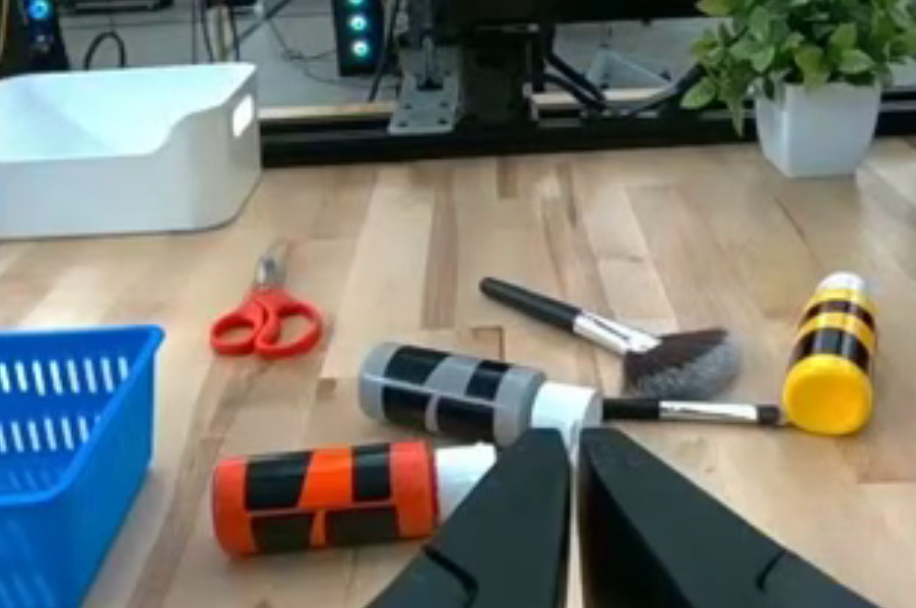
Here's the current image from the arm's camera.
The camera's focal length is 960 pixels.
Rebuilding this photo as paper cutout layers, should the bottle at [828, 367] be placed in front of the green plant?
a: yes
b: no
a: yes

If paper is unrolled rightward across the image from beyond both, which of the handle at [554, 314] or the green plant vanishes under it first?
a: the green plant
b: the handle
b: the handle

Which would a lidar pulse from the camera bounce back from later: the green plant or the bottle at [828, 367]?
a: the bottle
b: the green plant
b: the green plant

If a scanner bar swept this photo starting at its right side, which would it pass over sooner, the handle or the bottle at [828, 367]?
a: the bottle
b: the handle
a: the bottle

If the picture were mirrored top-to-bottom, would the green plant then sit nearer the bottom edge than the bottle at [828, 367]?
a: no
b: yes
b: yes

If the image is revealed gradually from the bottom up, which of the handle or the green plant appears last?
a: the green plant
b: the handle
a: the green plant

